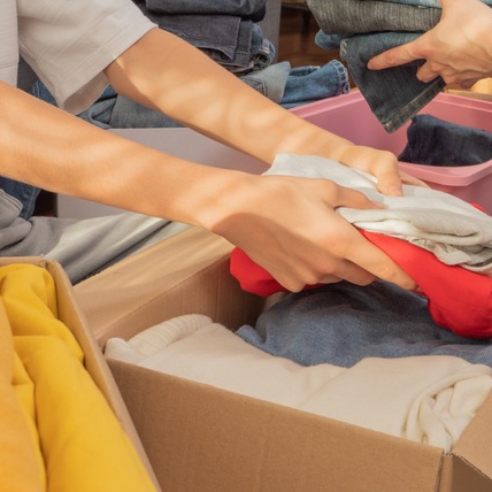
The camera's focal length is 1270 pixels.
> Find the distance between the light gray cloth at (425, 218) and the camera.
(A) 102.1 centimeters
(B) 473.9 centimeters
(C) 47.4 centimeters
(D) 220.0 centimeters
A
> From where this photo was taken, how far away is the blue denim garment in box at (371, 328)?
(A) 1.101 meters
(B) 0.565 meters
A
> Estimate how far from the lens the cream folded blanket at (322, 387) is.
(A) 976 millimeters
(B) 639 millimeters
A
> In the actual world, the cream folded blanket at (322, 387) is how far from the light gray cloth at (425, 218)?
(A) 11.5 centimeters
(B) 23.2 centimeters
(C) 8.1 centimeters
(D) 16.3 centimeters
D
